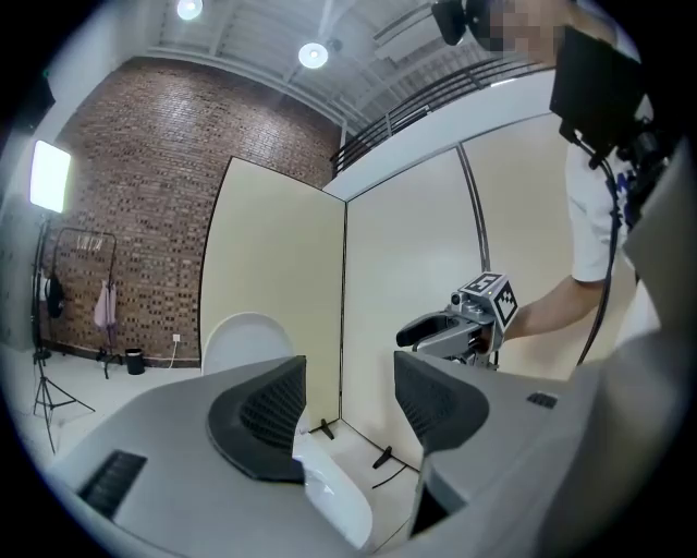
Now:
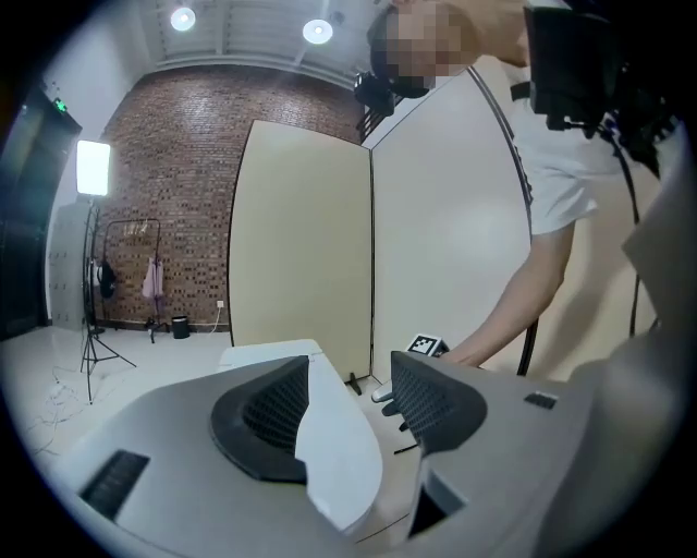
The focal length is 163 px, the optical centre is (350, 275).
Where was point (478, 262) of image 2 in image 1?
hidden
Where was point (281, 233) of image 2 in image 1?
[254, 292]
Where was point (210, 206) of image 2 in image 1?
[171, 227]
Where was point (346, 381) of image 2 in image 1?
[316, 428]
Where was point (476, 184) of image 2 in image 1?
[445, 268]
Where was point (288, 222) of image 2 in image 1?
[261, 280]
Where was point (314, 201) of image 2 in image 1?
[288, 256]
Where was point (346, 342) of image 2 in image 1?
[318, 392]
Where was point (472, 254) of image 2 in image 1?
hidden
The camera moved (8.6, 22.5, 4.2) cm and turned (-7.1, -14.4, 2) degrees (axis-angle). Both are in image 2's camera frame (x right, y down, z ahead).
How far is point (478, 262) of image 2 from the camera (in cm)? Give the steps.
In image 1: hidden, so can't triangulate
Depth by eye ≈ 51.3 cm
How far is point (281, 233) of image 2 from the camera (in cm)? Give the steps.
In image 1: (254, 292)
Lens distortion: too large to triangulate
Depth by eye ≈ 82.5 cm
